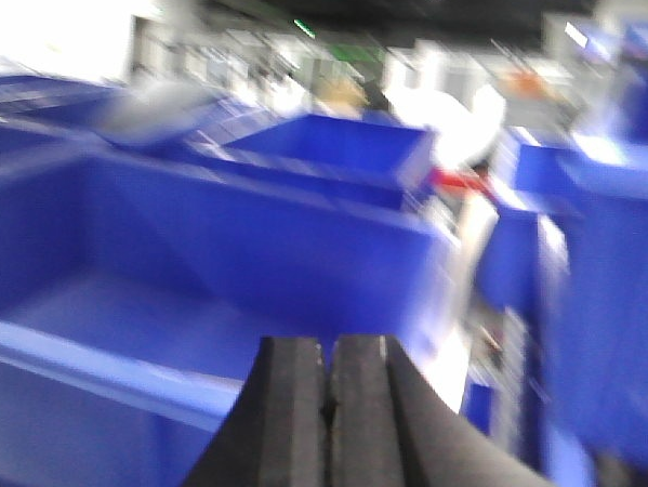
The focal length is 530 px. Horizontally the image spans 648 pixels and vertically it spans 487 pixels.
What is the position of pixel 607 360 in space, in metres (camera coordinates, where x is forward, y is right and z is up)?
(0.284, 0.148, -0.061)

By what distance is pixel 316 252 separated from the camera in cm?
59.5

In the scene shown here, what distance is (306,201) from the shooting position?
579mm

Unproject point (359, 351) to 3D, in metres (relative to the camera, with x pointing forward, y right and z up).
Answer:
(0.109, 0.007, -0.022)

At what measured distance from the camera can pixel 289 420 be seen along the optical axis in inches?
3.39

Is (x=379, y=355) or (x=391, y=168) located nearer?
(x=379, y=355)

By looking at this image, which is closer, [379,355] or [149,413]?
[379,355]

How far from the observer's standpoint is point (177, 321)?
608 millimetres

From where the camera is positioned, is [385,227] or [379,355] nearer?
[379,355]

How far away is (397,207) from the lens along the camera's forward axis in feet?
2.201

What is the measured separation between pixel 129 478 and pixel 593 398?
10.88 inches

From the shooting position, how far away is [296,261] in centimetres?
60.5

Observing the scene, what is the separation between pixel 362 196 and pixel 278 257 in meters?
0.143

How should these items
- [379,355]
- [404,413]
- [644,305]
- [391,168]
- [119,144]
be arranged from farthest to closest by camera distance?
[391,168]
[119,144]
[644,305]
[379,355]
[404,413]

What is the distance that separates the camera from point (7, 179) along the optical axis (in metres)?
0.546

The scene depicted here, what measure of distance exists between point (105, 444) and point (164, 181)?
353 millimetres

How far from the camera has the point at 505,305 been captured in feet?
2.439

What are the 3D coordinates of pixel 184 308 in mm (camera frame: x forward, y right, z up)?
(636, -165, -77)

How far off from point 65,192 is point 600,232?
1.847ft

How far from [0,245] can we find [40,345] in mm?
289

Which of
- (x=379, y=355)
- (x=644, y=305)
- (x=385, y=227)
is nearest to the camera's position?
(x=379, y=355)

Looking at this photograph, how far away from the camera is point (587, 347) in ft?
0.942
